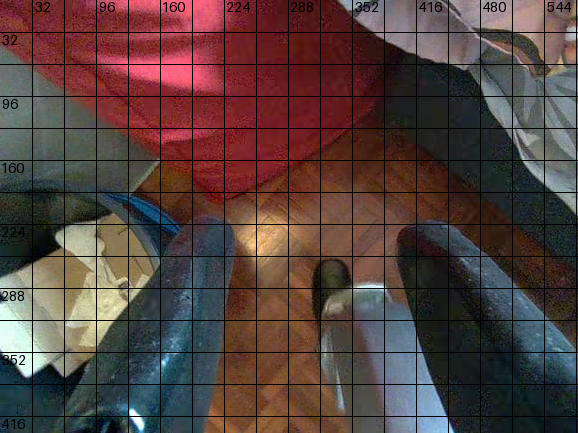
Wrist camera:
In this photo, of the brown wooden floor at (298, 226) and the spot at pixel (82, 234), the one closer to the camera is the spot at pixel (82, 234).
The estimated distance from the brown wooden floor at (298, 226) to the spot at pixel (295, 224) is 0.7 cm.
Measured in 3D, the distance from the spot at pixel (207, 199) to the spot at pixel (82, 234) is 21.5 cm.
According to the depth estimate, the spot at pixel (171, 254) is 7.6 cm from the camera.
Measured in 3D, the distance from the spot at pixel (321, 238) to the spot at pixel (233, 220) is 16.4 cm.
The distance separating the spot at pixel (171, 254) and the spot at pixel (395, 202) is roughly 61.6 cm.
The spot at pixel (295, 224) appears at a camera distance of 66.1 cm.
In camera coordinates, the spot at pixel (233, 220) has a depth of 66.9 cm.
